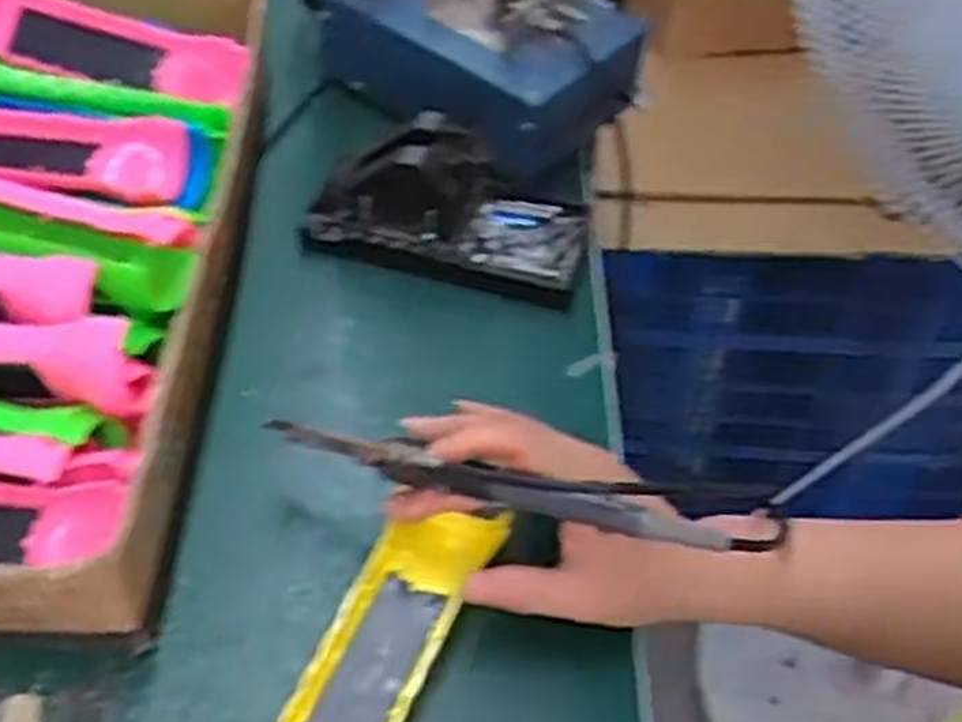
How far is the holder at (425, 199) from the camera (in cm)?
61.9
